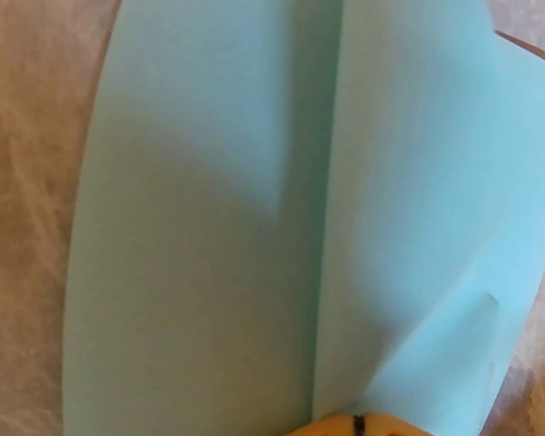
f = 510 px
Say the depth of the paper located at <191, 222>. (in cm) 7.2 cm
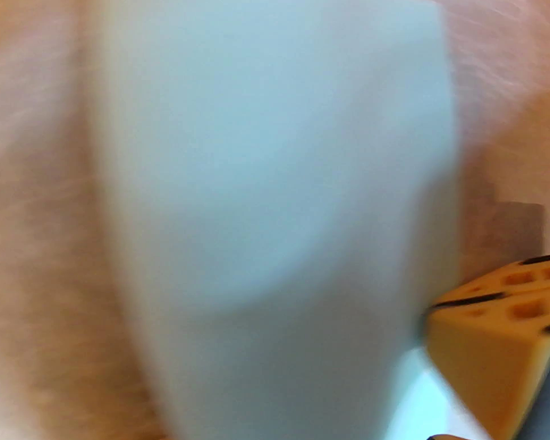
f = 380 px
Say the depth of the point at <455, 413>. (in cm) 11.6 cm
